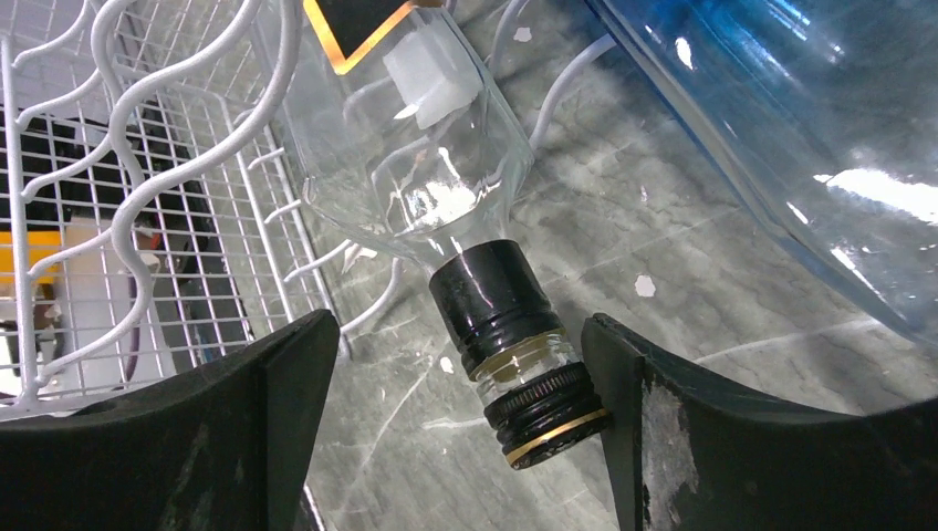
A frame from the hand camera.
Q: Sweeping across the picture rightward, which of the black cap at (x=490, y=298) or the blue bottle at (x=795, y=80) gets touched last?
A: the blue bottle
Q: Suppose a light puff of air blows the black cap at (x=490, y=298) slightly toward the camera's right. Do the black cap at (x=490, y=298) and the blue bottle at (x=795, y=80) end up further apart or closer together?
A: closer together
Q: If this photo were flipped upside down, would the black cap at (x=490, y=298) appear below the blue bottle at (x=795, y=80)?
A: no
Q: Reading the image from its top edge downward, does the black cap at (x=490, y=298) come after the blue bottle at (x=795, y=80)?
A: yes
